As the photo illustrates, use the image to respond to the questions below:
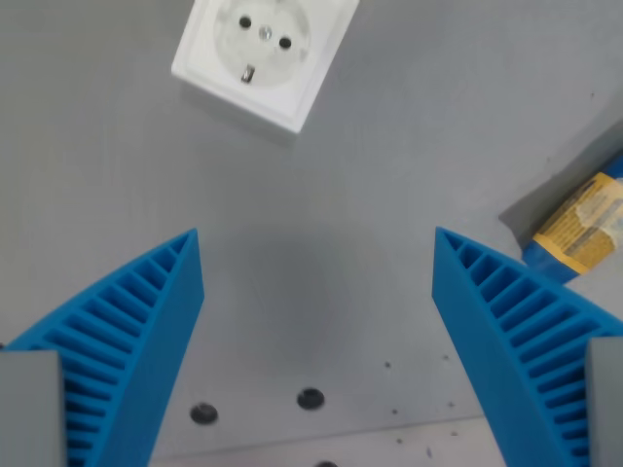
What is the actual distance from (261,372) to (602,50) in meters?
0.260

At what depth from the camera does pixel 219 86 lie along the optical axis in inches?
9.86

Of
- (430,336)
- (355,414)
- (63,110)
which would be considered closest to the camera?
(63,110)

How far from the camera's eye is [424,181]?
1.045 ft

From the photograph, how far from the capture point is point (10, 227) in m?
0.327

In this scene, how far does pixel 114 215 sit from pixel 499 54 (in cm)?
21.8

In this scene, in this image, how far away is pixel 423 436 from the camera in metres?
0.391

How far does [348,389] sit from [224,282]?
0.108 meters

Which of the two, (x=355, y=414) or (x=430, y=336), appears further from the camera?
(x=355, y=414)

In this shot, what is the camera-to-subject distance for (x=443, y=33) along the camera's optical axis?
0.943ft

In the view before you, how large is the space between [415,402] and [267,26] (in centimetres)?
24.8

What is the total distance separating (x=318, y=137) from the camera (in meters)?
0.308

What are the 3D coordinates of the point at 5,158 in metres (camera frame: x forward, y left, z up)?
(0.311, 0.162, 0.043)

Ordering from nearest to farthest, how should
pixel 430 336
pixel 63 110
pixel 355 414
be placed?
pixel 63 110 → pixel 430 336 → pixel 355 414

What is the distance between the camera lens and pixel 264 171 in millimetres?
315

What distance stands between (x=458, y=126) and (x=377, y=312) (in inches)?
4.66

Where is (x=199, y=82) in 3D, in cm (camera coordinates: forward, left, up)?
(25.1, 4.9, 6.7)

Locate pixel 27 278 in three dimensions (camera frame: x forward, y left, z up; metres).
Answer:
(0.341, 0.165, -0.022)

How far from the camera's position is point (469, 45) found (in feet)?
0.951

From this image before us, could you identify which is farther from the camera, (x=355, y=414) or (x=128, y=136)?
(x=355, y=414)

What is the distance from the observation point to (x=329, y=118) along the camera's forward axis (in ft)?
0.996

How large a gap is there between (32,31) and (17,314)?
164 mm

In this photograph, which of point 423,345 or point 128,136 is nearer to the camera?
point 128,136
